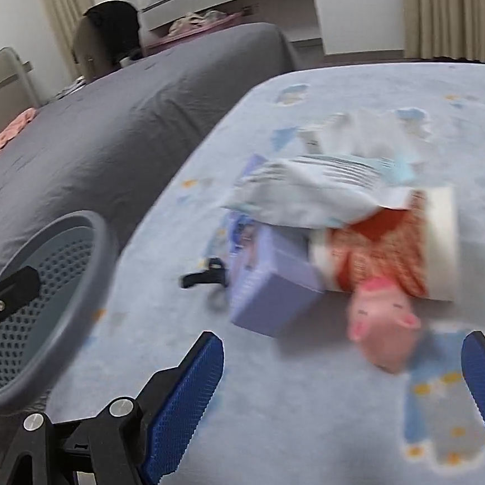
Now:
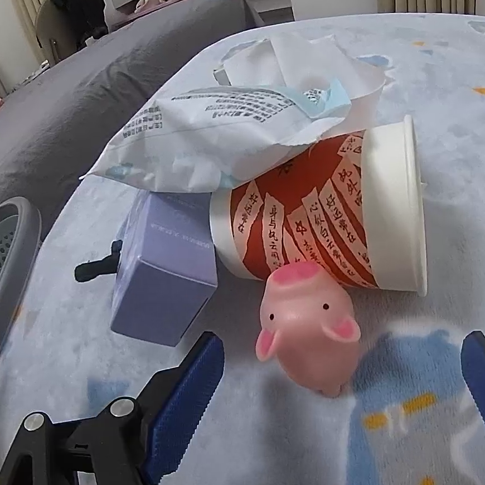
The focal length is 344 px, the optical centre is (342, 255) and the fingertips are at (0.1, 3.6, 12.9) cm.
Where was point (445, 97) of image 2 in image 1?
[473, 151]
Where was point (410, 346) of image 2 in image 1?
[447, 339]
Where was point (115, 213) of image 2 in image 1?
[198, 234]
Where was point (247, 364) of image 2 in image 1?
[329, 351]
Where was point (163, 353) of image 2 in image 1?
[261, 343]
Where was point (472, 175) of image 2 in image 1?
out of view
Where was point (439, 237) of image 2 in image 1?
[467, 266]
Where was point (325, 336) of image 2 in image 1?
[398, 324]
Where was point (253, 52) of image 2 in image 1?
[336, 123]
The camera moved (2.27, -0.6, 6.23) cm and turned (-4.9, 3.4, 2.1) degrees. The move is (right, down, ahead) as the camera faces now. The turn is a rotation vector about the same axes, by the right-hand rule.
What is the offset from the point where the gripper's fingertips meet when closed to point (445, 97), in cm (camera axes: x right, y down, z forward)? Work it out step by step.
In image 1: (473, 151)
Lens distortion: too large to triangulate
Estimated depth: about 24.9 cm
Right of the camera: about 8.4 cm
Down from the camera: about -12.8 cm
From the fingertips = (right, down, depth) - fingertips = (8.4, -12.8, 24.9) - (0.1, 3.6, 12.9) = (8.3, -16.4, 12.0) cm
Is that point where the fingertips would close? no
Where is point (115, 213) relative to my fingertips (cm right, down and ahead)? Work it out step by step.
In image 1: (198, 234)
Lens distortion: too large to triangulate
Estimated depth: about 21.4 cm
Right of the camera: about -16.9 cm
Down from the camera: about -3.1 cm
From the fingertips = (right, down, depth) - fingertips = (-16.9, -3.1, 21.4) - (0.1, 3.6, 12.9) = (-17.0, -6.7, 8.5) cm
Is that point where the fingertips would close? no
